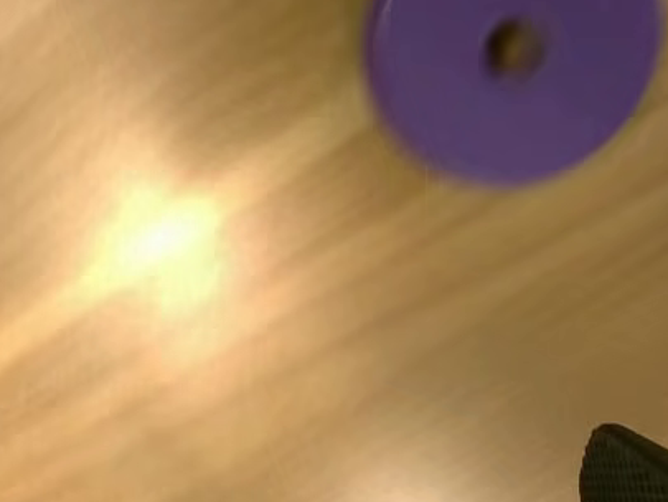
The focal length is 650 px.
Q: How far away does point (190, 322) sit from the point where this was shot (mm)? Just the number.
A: 210
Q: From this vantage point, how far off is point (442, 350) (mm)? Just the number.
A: 221
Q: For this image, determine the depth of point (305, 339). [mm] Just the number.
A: 216
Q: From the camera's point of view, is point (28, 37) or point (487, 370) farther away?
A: point (487, 370)
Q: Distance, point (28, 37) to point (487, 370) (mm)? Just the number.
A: 179
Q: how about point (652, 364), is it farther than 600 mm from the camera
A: no
